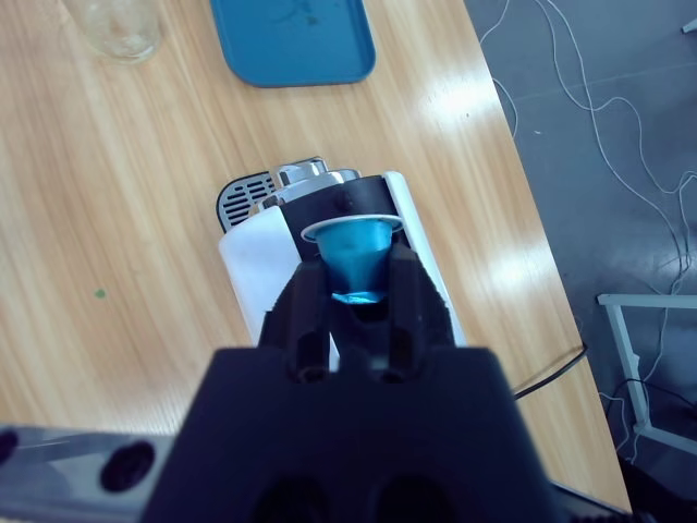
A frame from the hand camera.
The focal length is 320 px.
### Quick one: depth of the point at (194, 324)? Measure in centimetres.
roughly 30.6 cm

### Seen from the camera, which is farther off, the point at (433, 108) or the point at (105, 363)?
the point at (433, 108)

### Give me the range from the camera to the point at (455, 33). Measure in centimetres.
roughly 43.0 cm

